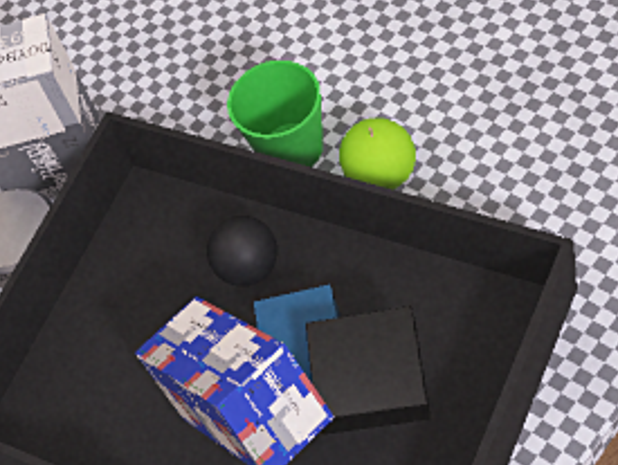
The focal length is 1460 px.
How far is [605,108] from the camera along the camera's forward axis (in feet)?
3.99

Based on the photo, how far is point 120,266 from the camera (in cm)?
122.0

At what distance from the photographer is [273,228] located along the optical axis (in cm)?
121.2

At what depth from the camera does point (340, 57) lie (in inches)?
50.93

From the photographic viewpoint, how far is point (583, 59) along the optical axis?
1245mm

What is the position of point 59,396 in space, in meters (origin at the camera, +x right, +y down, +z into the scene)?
(-0.200, 0.132, 1.166)

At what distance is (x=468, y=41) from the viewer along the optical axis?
1.28 metres

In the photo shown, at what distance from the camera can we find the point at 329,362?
105.6 cm

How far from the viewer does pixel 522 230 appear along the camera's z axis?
1.09 m

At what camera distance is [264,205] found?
1.23m
